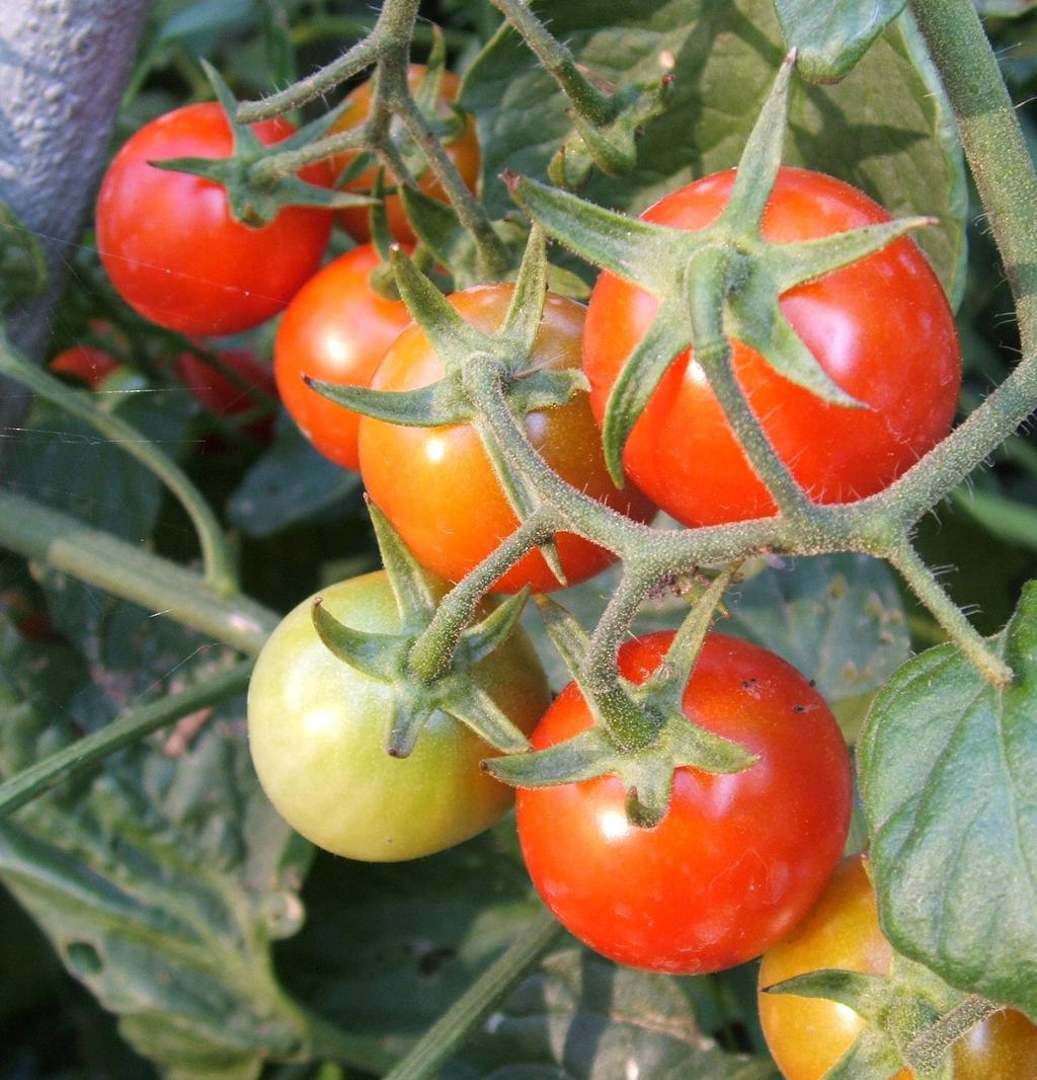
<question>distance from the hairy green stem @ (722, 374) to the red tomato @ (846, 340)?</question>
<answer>around 1.4 cm</answer>
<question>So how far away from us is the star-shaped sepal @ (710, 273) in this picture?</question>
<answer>around 15.3 cm</answer>
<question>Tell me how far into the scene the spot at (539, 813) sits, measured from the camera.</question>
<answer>around 17.3 cm</answer>
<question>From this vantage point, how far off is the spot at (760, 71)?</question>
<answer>around 19.8 cm</answer>
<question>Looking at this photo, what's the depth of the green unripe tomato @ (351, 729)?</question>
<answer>around 17.9 cm</answer>
